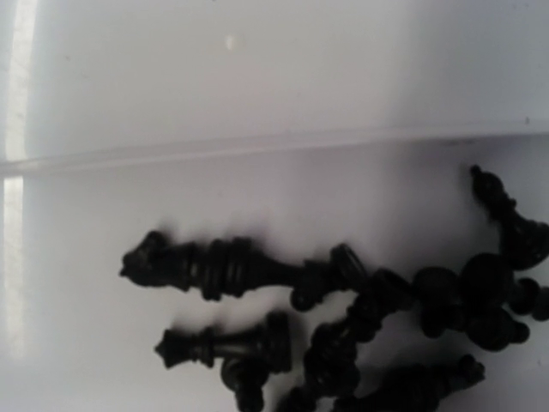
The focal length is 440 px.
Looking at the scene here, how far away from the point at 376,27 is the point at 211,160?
0.207 feet

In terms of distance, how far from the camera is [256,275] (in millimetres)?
122

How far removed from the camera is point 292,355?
139mm

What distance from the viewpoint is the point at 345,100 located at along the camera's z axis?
0.13m

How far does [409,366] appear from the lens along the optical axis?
0.15 meters

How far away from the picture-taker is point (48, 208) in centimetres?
12.0

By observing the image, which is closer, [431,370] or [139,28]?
[139,28]

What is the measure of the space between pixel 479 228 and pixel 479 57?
5.7cm

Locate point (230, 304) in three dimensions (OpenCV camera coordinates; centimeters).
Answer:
(-1.2, 3.0, 13.3)

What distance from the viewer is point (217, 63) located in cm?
12.0

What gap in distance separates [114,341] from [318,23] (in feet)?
0.38

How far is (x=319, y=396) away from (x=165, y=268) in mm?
62

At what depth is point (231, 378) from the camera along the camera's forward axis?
0.13 meters

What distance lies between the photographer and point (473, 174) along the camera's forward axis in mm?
136

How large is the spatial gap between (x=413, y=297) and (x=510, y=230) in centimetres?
4.1

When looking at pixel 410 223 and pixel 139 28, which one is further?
pixel 410 223

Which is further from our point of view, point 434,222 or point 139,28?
point 434,222

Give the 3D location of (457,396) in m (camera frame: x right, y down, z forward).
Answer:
(0.074, 0.075, 0.157)

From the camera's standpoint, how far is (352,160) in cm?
13.0

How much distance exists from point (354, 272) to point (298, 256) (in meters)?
0.02

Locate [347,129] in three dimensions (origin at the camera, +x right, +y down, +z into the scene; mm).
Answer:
(23, -23, 128)
